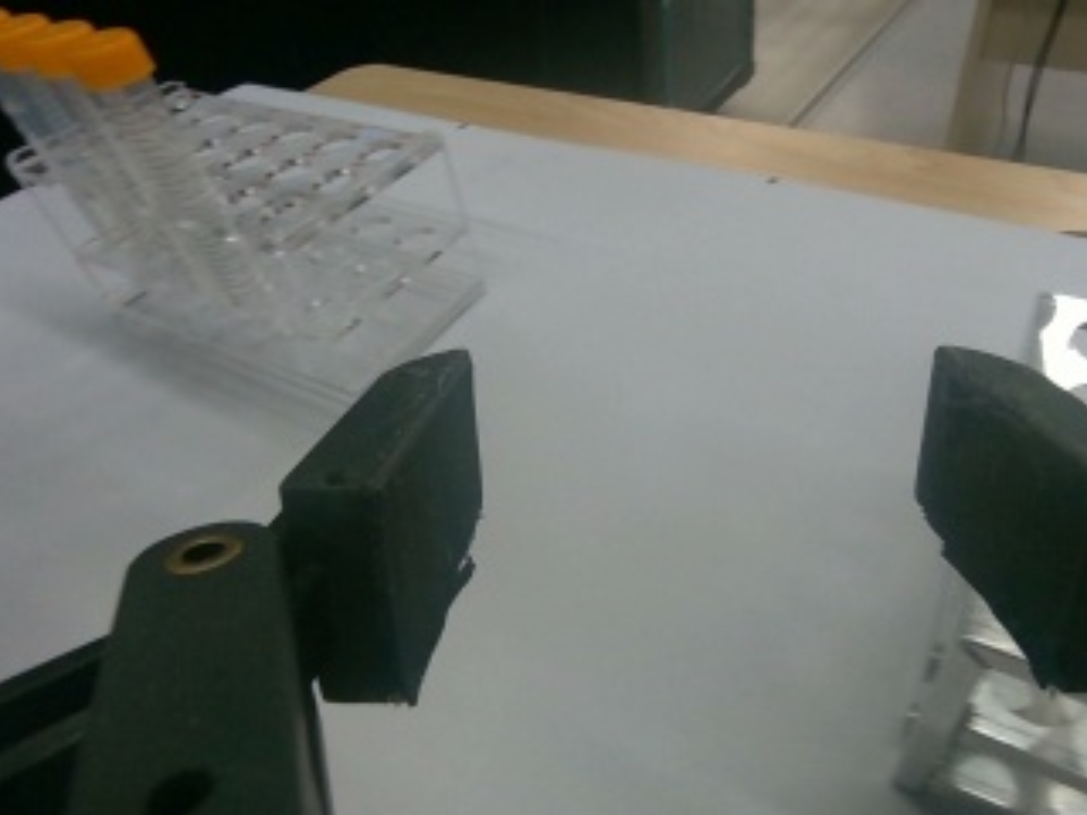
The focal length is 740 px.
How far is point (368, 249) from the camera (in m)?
0.291
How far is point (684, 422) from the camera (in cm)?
26.0
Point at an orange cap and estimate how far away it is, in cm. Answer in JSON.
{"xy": [110, 59], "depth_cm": 22.1}
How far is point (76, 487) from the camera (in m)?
0.258
